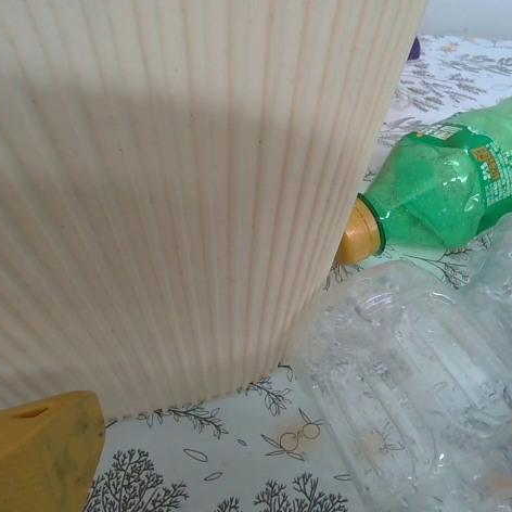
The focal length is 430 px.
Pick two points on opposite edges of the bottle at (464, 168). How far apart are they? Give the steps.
Actual size ≈ 5.6 cm
Opposite edges: (445, 121), (489, 227)
Size in pixels = √((489 - 445)² + (227 - 121)²) = 115 px
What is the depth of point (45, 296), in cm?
9.4
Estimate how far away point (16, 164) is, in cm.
7.0
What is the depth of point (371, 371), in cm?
17.6
